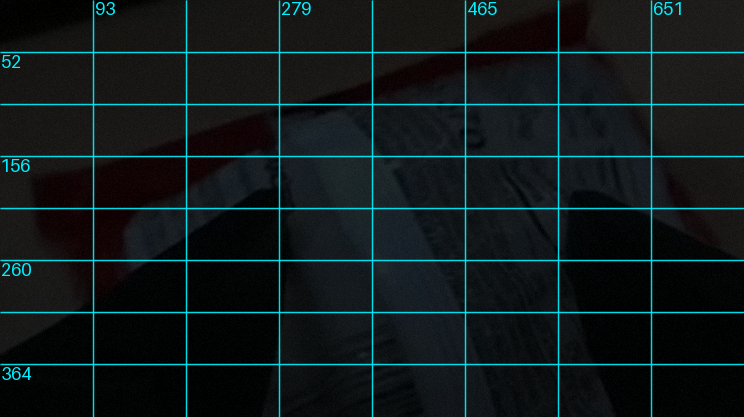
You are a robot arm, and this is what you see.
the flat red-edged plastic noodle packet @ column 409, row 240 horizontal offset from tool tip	left by 0.3 cm
